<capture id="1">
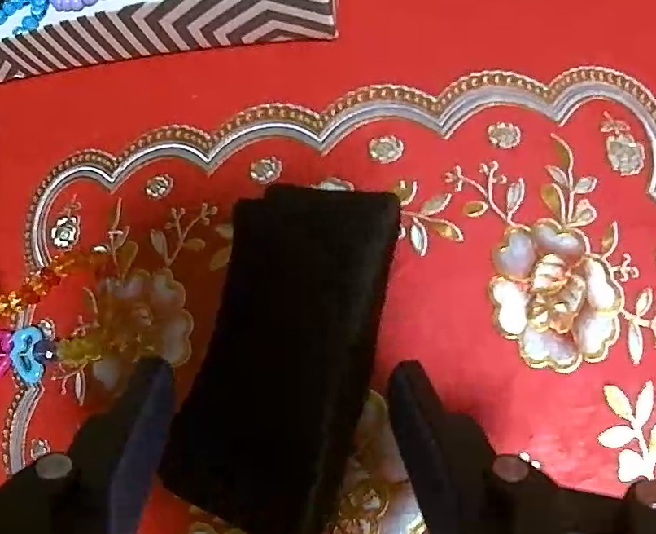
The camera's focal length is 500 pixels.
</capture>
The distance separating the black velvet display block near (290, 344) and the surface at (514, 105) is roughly 12.1 centimeters.
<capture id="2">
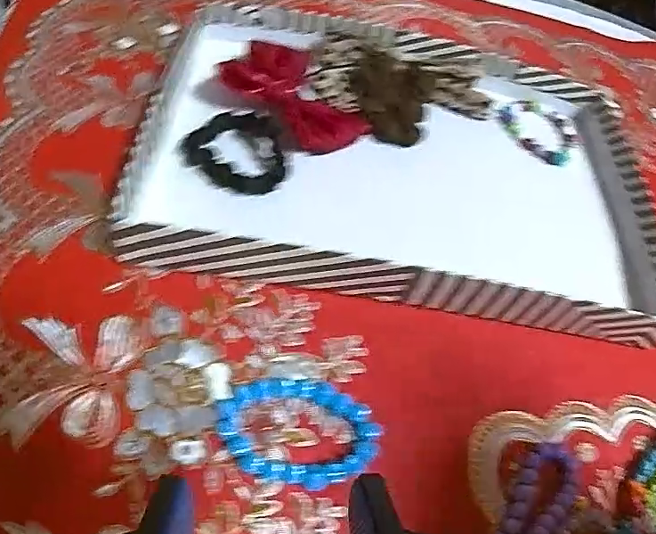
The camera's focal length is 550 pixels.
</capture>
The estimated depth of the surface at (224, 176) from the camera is 30.9 centimeters.
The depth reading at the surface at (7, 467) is 20.1 centimeters.
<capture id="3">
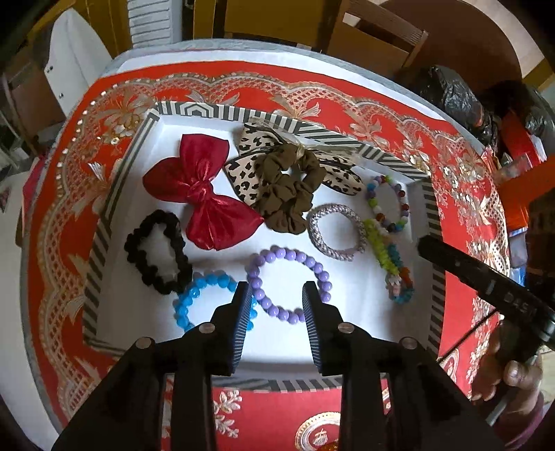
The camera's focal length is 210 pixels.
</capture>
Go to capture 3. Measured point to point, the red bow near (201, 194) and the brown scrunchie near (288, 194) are 7.1 centimeters apart.
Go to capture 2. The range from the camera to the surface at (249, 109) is 35.7 centimeters.
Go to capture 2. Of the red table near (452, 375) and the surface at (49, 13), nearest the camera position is the red table near (452, 375).
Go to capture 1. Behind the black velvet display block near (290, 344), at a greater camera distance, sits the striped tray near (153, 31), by 6.0 centimeters.
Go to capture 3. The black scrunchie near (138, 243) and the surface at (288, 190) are 13.4 centimeters apart.
